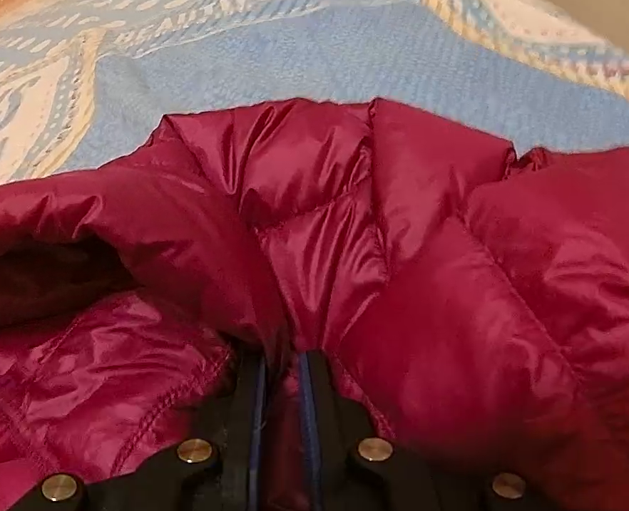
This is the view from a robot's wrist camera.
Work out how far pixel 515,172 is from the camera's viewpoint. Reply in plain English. I'd say 11.7 centimeters.
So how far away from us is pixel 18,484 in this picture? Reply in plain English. Estimated at 9.2 centimeters.
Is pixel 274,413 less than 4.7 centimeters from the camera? no
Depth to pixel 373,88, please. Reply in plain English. 21.1 centimeters, roughly.
